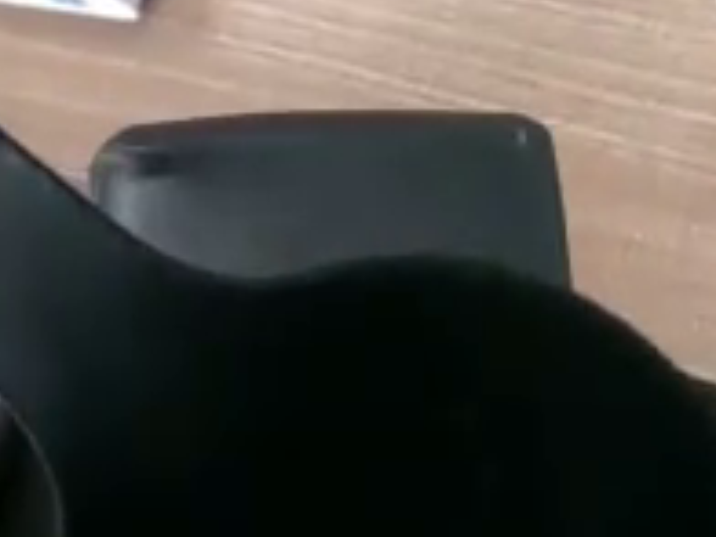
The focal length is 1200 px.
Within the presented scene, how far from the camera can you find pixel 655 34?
0.411 m

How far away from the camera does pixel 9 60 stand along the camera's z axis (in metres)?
0.500

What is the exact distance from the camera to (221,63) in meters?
0.466

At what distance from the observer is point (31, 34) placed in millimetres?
497

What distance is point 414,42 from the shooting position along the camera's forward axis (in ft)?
1.441

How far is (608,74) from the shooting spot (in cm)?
41.5

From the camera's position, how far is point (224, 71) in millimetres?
465

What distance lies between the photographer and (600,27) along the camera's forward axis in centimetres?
41.7

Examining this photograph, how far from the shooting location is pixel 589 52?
41.8cm
